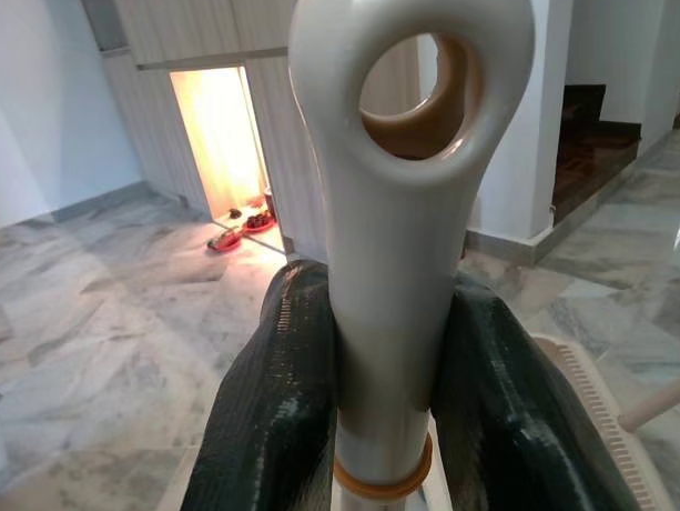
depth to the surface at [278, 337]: 6.5 centimeters
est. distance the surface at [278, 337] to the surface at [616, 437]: 56.4 centimeters
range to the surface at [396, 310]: 6.9 centimeters
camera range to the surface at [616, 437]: 49.3 centimeters
